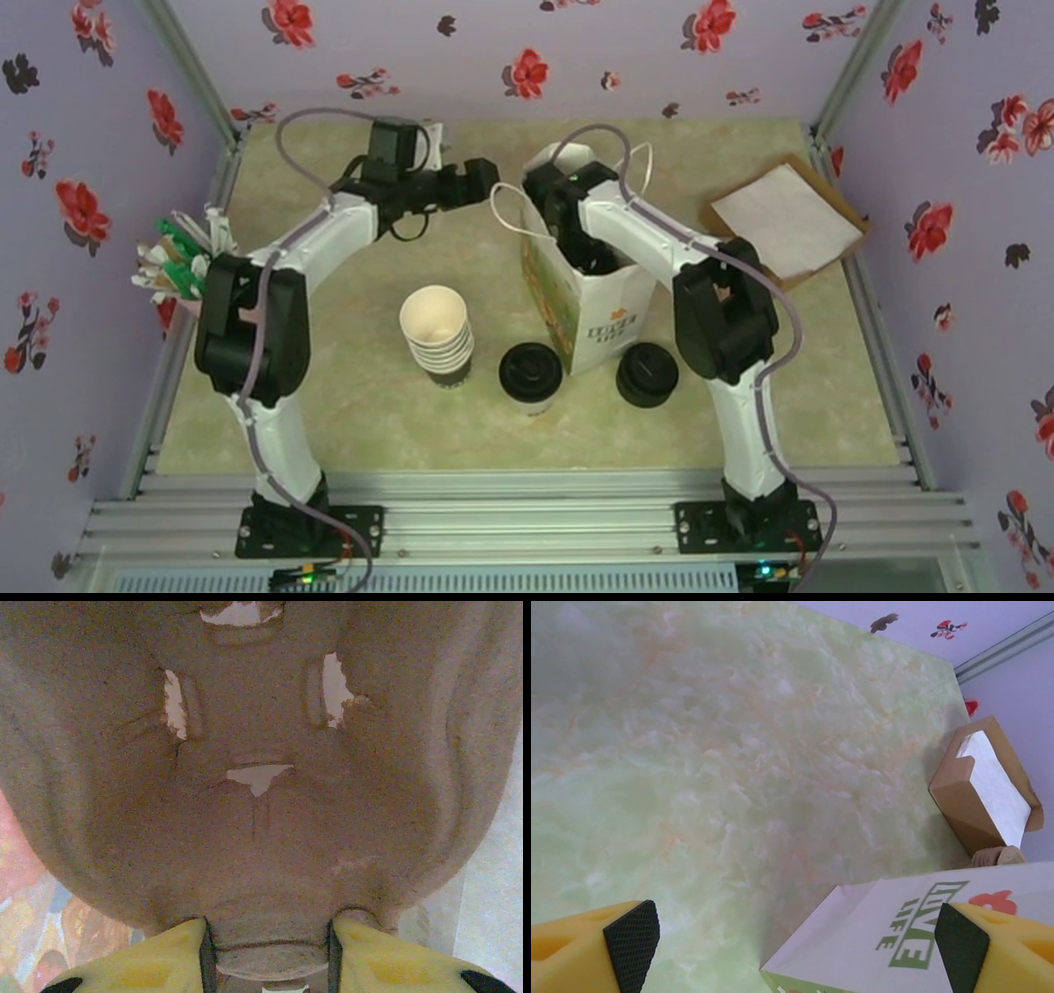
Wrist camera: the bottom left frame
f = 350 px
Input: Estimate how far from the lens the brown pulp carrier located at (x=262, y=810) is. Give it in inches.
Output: around 4.6 in
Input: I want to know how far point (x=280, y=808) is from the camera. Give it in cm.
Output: around 11.8 cm
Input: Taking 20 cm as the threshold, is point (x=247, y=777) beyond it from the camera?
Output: nope
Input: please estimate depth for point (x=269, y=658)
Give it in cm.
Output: around 11.9 cm
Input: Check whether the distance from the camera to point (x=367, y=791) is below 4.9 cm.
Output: nope
